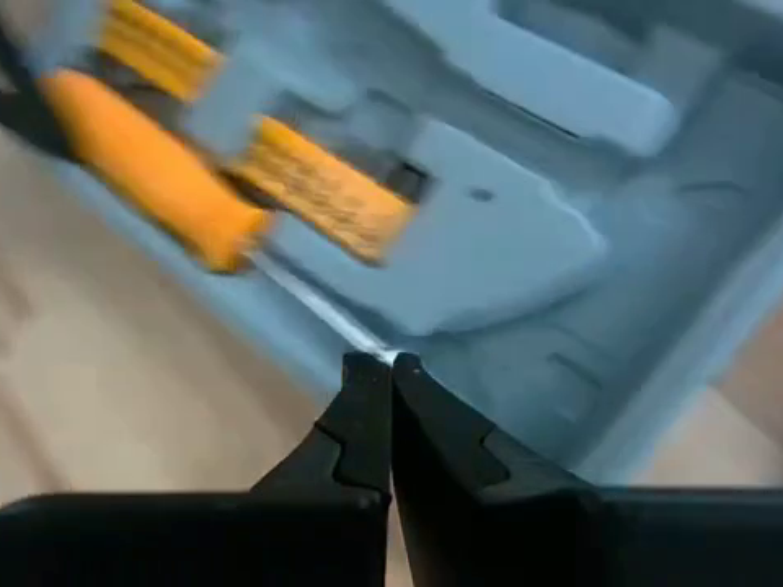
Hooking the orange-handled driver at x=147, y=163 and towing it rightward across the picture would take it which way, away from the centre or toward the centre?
toward the centre
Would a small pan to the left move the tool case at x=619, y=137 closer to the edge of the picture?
yes
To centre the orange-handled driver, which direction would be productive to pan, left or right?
left
